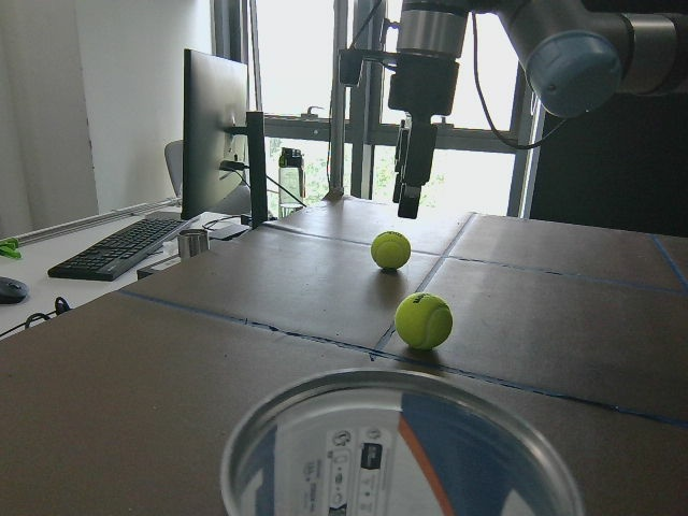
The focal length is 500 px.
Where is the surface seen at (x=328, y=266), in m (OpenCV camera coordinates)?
(-0.028, 0.009, 0.863)

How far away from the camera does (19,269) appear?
1063mm

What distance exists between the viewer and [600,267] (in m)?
0.908

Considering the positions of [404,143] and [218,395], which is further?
[404,143]

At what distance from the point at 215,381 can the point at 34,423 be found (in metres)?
0.161

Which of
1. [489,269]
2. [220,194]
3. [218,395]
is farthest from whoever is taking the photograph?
[220,194]

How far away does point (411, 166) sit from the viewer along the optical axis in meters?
0.522

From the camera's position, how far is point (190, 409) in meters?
0.468

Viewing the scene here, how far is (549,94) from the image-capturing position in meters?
0.466

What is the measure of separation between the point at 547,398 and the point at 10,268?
3.564ft

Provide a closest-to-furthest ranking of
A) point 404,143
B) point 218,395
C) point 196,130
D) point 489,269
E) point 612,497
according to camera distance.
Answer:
point 612,497 < point 218,395 < point 404,143 < point 489,269 < point 196,130

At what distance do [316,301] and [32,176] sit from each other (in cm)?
212.4

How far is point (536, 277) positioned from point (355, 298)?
331 millimetres

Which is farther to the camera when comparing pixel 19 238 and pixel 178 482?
pixel 19 238

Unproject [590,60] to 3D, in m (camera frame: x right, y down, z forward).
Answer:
(0.220, -0.179, 0.446)

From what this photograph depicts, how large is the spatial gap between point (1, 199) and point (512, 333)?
7.879ft

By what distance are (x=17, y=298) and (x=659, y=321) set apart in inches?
41.35

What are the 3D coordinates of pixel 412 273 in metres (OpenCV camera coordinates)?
(0.114, 0.021, 0.843)

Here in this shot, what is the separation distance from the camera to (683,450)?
0.434 metres

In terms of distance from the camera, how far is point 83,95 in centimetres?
207.2

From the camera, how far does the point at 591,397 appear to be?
1.676 feet

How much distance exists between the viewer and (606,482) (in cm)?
39.6

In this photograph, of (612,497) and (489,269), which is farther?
(489,269)
